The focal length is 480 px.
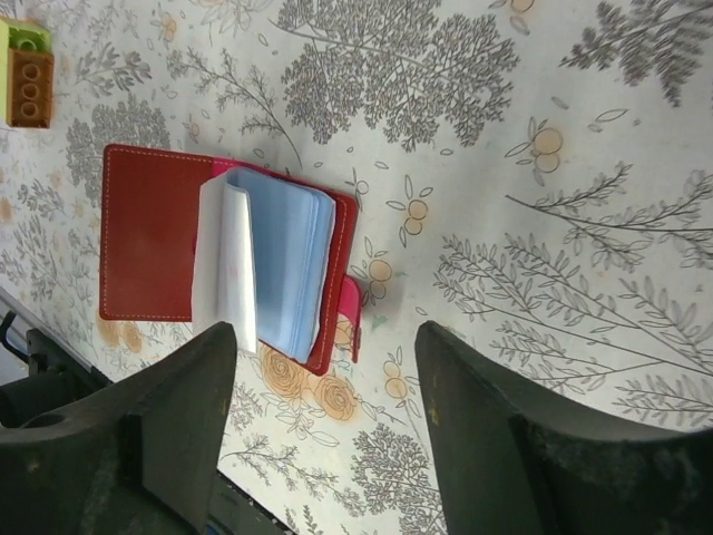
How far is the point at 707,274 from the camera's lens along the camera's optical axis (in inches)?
6.54

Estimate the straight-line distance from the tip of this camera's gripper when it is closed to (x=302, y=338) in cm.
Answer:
11.9

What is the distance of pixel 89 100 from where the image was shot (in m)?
0.367

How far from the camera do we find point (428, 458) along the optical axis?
0.800 ft

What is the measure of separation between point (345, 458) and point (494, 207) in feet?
0.546

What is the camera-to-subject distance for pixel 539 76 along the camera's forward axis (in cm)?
18.4

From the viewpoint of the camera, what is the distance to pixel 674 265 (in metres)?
0.171

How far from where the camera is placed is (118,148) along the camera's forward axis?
25.5cm

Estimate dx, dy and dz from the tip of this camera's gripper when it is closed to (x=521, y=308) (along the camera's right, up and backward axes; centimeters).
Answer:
(7.8, 0.3, -5.5)

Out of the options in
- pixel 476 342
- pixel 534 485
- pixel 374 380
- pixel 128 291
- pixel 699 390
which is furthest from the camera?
pixel 128 291

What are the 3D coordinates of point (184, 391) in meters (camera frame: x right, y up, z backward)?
(-0.034, -0.025, -0.093)

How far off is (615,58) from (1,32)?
43.5 centimetres

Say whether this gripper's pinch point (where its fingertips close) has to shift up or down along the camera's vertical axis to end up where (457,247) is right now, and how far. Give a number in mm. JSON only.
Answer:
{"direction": "up", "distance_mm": 29}

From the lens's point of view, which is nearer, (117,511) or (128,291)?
(117,511)

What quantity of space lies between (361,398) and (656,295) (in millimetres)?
148

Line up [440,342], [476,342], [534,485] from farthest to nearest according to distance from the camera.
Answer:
[476,342] > [440,342] > [534,485]

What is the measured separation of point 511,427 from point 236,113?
0.251 m

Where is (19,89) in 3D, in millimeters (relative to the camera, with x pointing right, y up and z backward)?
(-281, 148, -383)

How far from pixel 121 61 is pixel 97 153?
7.9cm

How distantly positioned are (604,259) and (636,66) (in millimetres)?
66

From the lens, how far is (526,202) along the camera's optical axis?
0.195 metres

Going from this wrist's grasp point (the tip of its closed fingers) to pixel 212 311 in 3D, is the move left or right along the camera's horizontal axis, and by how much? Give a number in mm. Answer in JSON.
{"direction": "left", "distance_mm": 71}

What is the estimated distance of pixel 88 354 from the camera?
44.8cm

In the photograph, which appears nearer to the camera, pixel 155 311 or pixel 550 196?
pixel 550 196

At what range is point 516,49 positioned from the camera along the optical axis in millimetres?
187

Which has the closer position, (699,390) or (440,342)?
(440,342)

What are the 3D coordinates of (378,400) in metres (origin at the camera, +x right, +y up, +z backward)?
(0.011, -0.071, -0.256)
